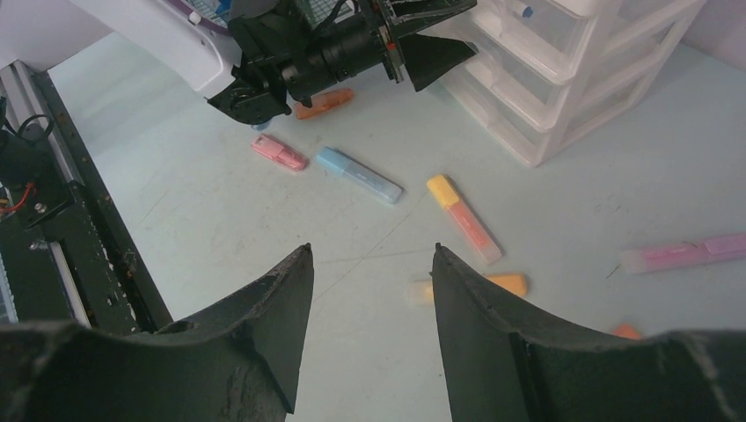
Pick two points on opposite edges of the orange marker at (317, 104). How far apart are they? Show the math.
Physical size ≈ 8.4 cm
Endpoints: (296, 112), (353, 92)
Size in the image = √((353 - 296)² + (112 - 92)²) = 60 px
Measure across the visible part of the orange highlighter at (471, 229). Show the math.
Physical size ≈ 11.3 cm
Endpoints: (433, 178), (495, 260)
Size in the image = √((495 - 433)² + (260 - 178)²) = 103 px
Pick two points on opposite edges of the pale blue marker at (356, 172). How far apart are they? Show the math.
Physical size ≈ 11.7 cm
Endpoints: (319, 152), (399, 197)
Size in the image = √((399 - 319)² + (197 - 152)²) = 92 px
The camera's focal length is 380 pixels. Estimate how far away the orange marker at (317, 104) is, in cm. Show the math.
Depth = focal length × physical size / size in the image = 380 × 8.4 / 60 = 53.2 cm
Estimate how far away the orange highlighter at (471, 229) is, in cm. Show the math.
Depth = focal length × physical size / size in the image = 380 × 11.3 / 103 = 41.7 cm
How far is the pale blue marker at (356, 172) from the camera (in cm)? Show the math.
Depth = focal length × physical size / size in the image = 380 × 11.7 / 92 = 48.3 cm
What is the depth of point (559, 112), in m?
0.358
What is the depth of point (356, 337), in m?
0.384
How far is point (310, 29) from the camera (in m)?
0.373
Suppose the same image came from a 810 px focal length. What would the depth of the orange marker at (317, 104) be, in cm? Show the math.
Depth = focal length × physical size / size in the image = 810 × 8.4 / 60 = 113.4 cm
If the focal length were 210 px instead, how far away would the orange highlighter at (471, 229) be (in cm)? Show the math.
Depth = focal length × physical size / size in the image = 210 × 11.3 / 103 = 23.0 cm
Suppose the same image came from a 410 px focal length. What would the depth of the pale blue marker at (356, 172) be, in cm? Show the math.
Depth = focal length × physical size / size in the image = 410 × 11.7 / 92 = 52.1 cm
